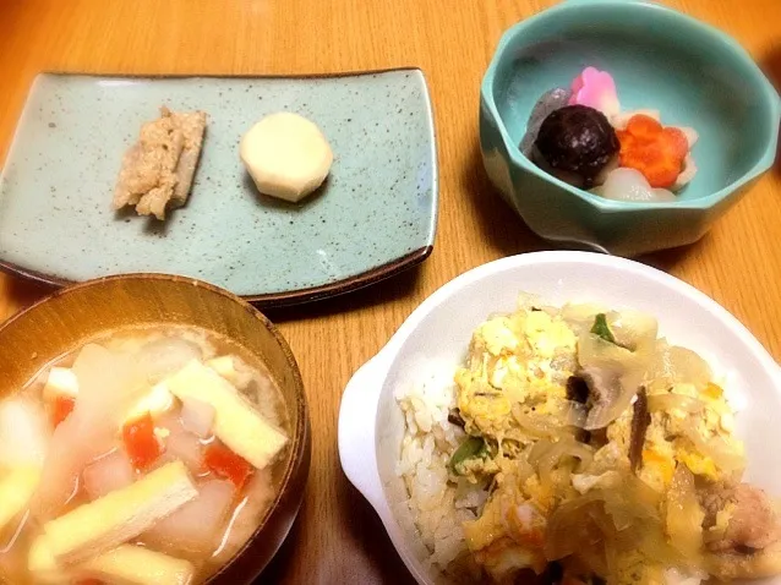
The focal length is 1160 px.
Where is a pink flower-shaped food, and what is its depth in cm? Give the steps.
Pixel: (595, 92)
Edge pixels: (575, 77), (620, 109)
Span in the image = √((620 - 575)² + (109 - 77)²) = 55 px
Real span ≈ 2.4 cm
Distance from the camera = focal length · real span / span in the image = 1160 · 2.4 / 55 = 50.6 cm
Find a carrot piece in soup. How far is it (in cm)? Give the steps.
Pixel: (141, 442)
Edge pixels: (138, 419), (143, 470)
Span in the image = √((143 - 138)² + (470 - 419)²) = 51 px
Real span ≈ 1.8 cm
Distance from the camera = focal length · real span / span in the image = 1160 · 1.8 / 51 = 40.9 cm
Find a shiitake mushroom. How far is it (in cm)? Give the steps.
Pixel: (575, 145)
Edge pixels: (534, 148), (617, 141)
Span in the image = √((617 - 534)² + (148 - 141)²) = 83 px
Real span ≈ 3.4 cm
Distance from the camera = focal length · real span / span in the image = 1160 · 3.4 / 83 = 47.5 cm
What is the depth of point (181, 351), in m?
0.413
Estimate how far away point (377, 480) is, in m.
0.398
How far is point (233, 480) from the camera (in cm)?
38.8
